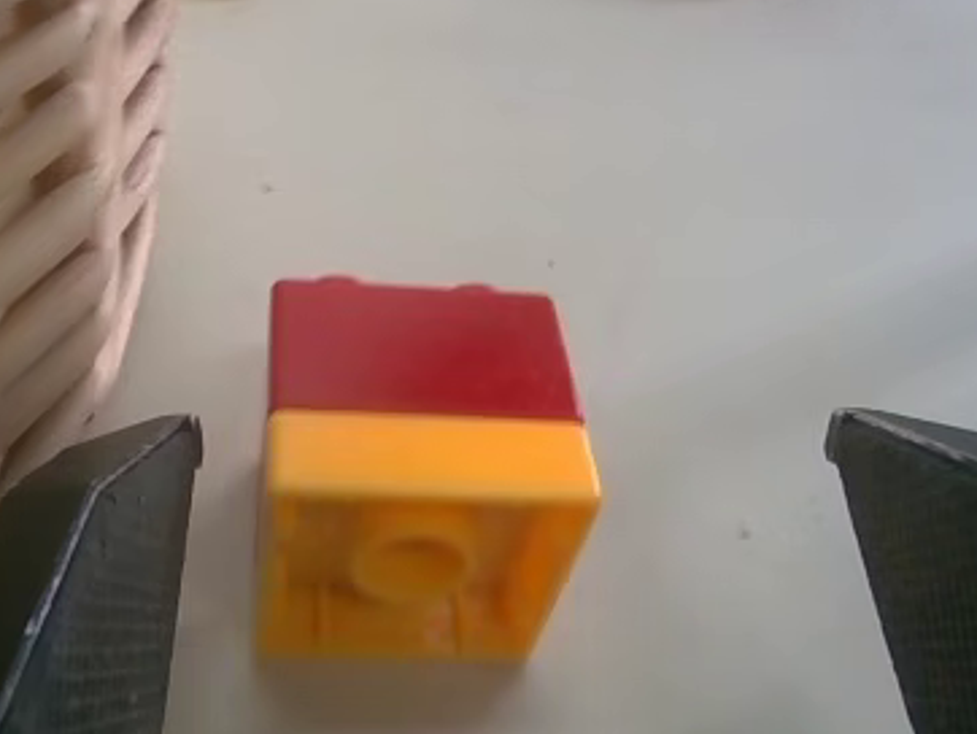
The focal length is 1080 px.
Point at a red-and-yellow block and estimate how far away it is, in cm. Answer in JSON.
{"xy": [430, 462], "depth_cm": 10.1}
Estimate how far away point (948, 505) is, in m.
0.082
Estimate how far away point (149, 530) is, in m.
0.088
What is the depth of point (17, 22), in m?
0.087
